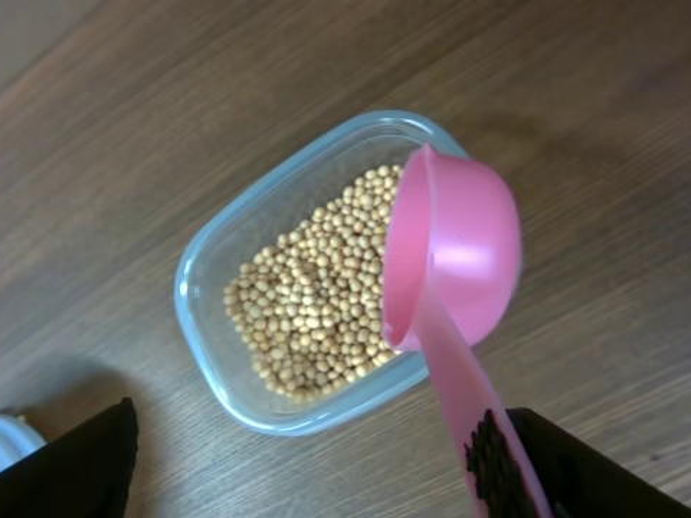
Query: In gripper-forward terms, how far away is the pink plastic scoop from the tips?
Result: Around 8.7 cm to go.
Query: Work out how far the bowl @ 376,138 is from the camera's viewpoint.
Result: It's 23.2 cm away.
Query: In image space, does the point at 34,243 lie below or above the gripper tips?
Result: In the image, the point at 34,243 is above the gripper tips.
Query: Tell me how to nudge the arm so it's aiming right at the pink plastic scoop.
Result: Go 4.8 cm right and 0.1 cm up.
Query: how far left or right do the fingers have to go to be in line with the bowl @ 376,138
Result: My estimate is 2.6 cm right.
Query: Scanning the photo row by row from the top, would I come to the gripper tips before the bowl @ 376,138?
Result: No.
